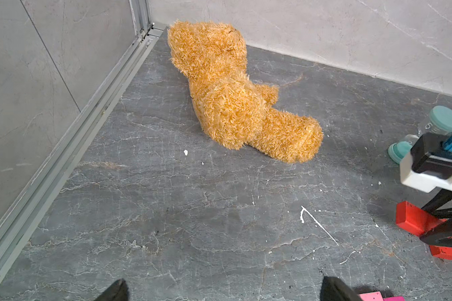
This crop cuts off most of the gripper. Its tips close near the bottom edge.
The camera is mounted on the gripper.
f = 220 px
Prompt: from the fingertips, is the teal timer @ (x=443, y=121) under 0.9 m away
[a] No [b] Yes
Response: [b]

